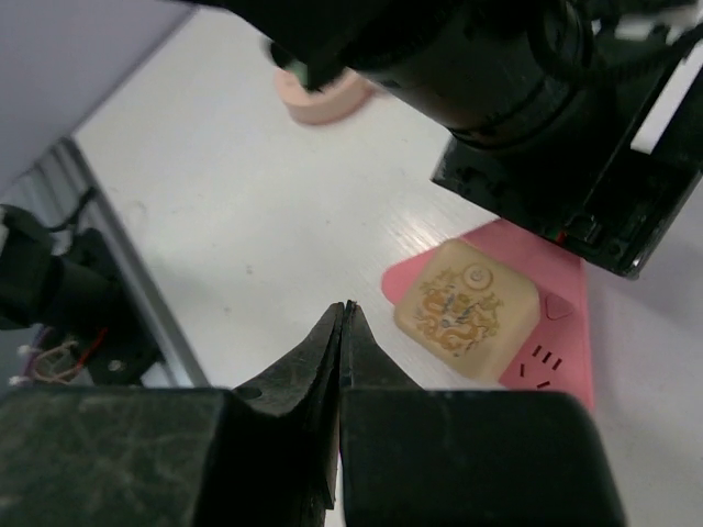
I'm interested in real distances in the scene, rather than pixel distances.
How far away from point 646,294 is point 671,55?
163mm

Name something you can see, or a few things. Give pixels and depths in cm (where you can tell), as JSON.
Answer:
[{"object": "pink triangular socket block", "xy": [560, 357], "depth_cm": 24.0}, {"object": "plug", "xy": [467, 307], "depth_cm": 21.2}, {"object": "pink ring", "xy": [324, 97]}]

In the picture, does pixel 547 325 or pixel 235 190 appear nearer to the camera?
pixel 547 325

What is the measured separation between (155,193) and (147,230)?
0.148ft

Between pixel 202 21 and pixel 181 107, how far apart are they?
14.4 centimetres

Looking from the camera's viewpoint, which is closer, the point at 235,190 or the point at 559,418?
the point at 559,418

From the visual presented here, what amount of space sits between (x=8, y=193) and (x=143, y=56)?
0.868 ft

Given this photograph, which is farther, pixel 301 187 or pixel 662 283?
pixel 301 187

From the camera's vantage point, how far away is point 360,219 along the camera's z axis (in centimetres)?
36.6

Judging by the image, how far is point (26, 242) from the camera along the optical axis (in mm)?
334

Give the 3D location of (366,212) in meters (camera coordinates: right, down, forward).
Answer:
(0.005, -0.042, 0.367)

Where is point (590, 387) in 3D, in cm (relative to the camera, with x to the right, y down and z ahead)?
(12.4, 6.8, 23.2)

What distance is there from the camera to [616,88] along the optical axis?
0.558 ft

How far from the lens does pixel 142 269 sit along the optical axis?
1.440ft

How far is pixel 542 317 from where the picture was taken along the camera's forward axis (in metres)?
0.250

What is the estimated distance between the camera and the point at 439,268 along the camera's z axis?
22.5 cm

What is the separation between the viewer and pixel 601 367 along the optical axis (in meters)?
0.263

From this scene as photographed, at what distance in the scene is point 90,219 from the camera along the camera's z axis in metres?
0.500
